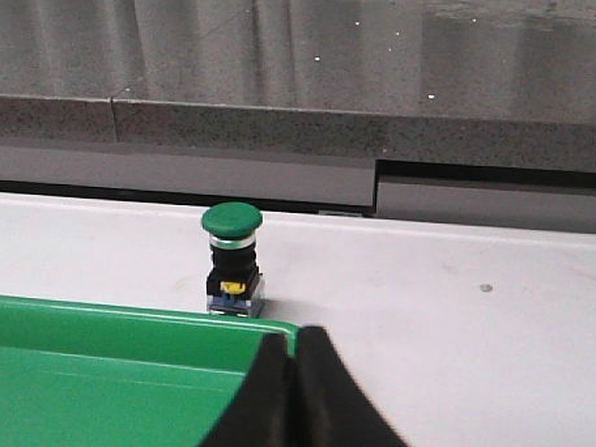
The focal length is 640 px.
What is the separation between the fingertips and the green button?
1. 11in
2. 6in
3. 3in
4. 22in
1. 11in
